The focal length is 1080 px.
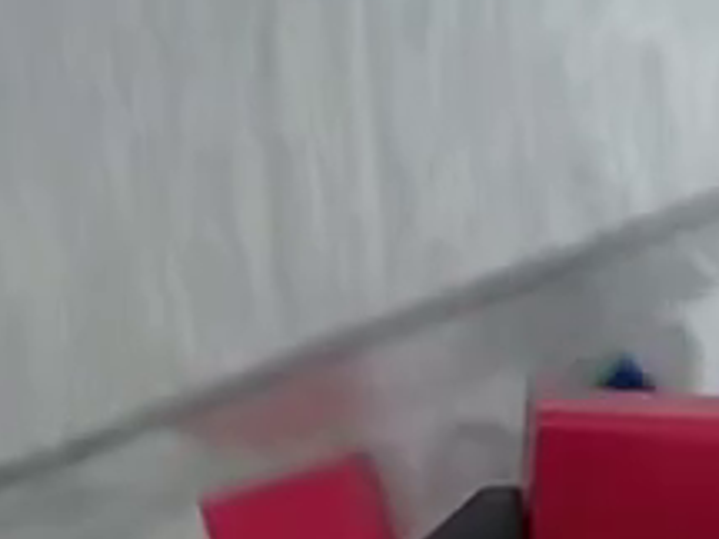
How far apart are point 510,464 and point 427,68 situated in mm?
96

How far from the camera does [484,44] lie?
0.26 metres

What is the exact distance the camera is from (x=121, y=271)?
0.903 ft

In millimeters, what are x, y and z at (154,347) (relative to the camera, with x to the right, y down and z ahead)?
(-47, 19, 271)

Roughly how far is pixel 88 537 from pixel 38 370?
42 millimetres

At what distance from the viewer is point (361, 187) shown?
263mm

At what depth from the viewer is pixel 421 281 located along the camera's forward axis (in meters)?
0.26

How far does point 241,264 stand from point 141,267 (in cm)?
2.5

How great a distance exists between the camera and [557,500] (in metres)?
0.09

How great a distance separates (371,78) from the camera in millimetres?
266

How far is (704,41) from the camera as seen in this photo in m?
0.25

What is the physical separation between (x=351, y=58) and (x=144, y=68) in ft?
0.17

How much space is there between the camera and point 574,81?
25.4 centimetres

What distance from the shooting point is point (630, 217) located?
247mm

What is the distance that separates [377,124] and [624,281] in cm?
6.9

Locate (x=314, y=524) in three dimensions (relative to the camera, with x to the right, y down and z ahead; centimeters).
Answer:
(-0.8, 5.2, 22.0)

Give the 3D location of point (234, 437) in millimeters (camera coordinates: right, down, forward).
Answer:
(-28, 40, 264)

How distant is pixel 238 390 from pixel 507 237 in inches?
2.90
